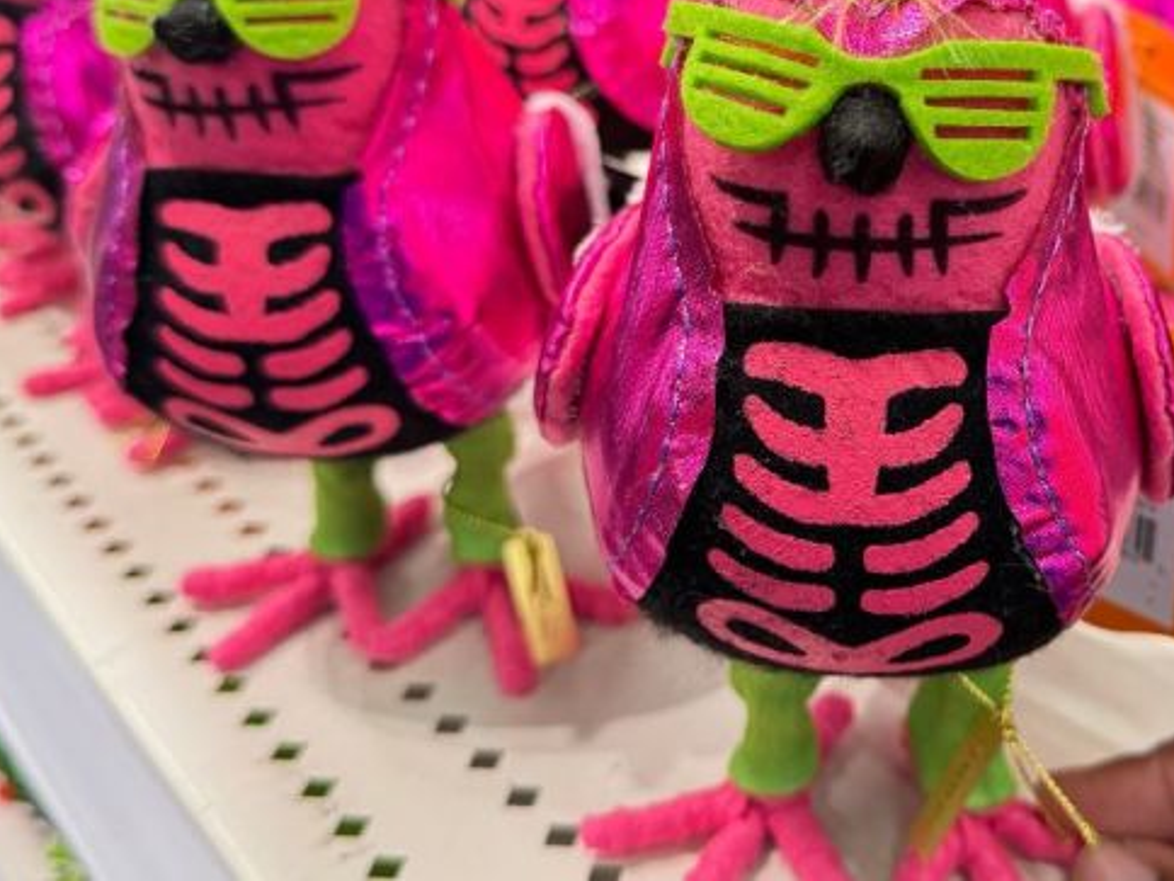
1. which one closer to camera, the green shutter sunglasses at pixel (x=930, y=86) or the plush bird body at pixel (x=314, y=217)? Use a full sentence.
Comparing the green shutter sunglasses at pixel (x=930, y=86) and the plush bird body at pixel (x=314, y=217), the smaller distance from the camera belongs to the green shutter sunglasses.
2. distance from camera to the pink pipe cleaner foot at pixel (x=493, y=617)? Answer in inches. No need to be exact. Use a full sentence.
The pink pipe cleaner foot at pixel (x=493, y=617) is at a depth of 19 in.
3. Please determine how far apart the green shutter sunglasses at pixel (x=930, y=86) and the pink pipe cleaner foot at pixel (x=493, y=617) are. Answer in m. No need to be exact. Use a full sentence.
In the real scene, the green shutter sunglasses at pixel (x=930, y=86) and the pink pipe cleaner foot at pixel (x=493, y=617) are separated by 0.19 m, point to point.
